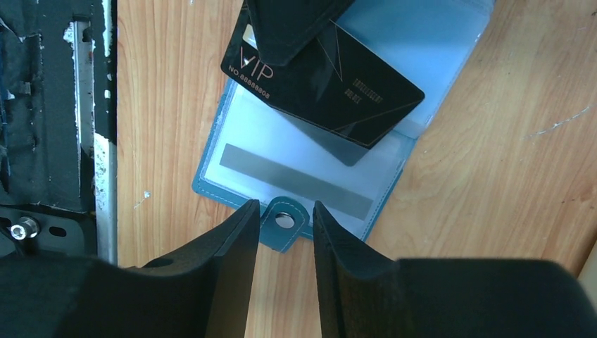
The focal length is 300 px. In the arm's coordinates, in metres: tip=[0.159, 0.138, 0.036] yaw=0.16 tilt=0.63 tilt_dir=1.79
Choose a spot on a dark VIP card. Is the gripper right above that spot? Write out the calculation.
Dark VIP card: pixel (336, 87)
Going straight down, the gripper lands at: (285, 200)
Offset right in the image ≈ 0.024 m
Offset up in the image ≈ 0.057 m
Image right, in the arm's axes = (cos(yaw), sin(yaw)) = (cos(0.16), sin(0.16)) = (0.987, 0.159)
Image up, in the arm's axes = (-sin(yaw), cos(yaw)) = (-0.159, 0.987)
Move = offset right × image right + offset up × image up = 0.024 × (0.987, 0.159) + 0.057 × (-0.159, 0.987) = (0.015, 0.060) m
Target = tip + move = (0.159, 0.138) + (0.015, 0.060) = (0.174, 0.198) m
Distance to move = √(0.015² + 0.060²) = 0.062 m
Lined up (within 0.02 m)? 0.062 ≥ 0.02, so no
